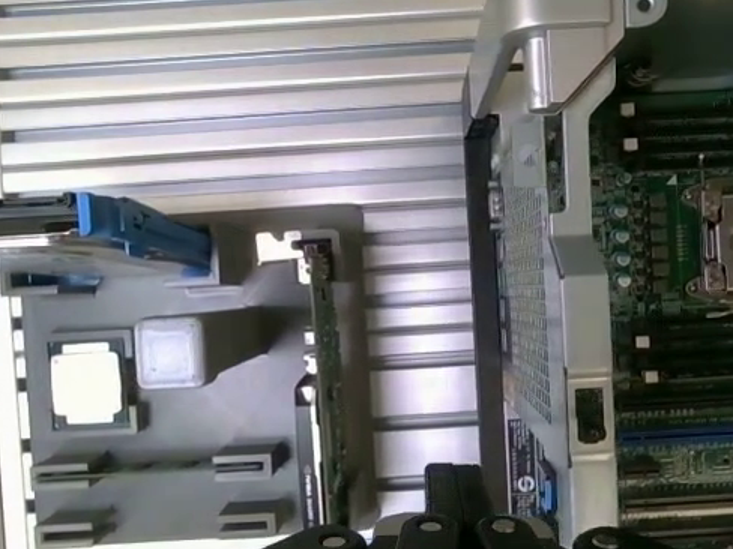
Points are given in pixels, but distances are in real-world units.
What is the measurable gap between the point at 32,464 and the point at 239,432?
133 millimetres

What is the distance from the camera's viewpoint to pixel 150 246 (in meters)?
0.272

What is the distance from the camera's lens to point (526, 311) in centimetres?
27.1

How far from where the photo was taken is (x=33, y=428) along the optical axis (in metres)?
0.387

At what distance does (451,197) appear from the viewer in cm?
37.7

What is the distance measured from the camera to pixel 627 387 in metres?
0.344

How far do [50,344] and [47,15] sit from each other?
211mm

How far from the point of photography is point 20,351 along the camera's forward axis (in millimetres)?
395

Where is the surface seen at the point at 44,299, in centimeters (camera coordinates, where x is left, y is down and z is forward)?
(20.3, 1.6, 38.8)

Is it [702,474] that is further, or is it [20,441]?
[20,441]

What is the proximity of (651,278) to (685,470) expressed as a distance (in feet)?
0.394

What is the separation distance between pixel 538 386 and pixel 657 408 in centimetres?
14.0

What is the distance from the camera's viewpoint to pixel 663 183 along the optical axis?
0.346m

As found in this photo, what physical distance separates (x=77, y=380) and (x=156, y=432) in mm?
57

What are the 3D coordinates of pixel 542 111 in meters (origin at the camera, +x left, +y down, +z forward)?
(-0.065, -0.060, 0.217)

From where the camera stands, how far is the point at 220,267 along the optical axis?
1.131 ft

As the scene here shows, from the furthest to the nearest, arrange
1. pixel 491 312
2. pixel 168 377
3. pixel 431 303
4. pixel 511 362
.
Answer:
pixel 431 303
pixel 491 312
pixel 511 362
pixel 168 377

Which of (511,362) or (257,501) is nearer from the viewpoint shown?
(511,362)

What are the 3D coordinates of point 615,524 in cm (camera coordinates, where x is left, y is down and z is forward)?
(-8.9, 8.9, 20.1)

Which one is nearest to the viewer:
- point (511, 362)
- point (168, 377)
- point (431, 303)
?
point (168, 377)

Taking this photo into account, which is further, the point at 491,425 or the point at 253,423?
the point at 253,423

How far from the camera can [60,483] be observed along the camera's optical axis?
361 millimetres

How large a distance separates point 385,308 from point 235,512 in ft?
0.507
